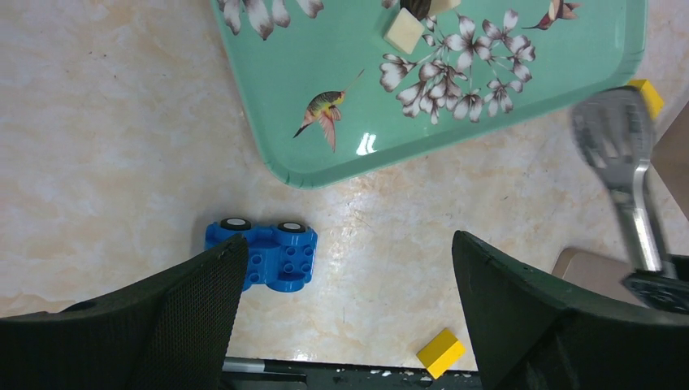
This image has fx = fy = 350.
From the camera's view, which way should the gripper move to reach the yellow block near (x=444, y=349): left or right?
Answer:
right
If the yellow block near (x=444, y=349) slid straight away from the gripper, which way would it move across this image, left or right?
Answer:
right
